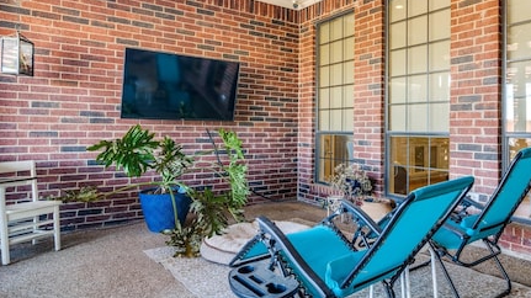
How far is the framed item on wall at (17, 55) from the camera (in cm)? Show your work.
Opposite edges: (17, 34), (17, 75)
True span ≈ 36.7 cm
Span in pixels = 75 - 34 = 41 px
Focal length ≈ 380 px
Distance from the camera = focal length * true span / span in pixels = 380 * 36.7 / 41 = 340.1 cm
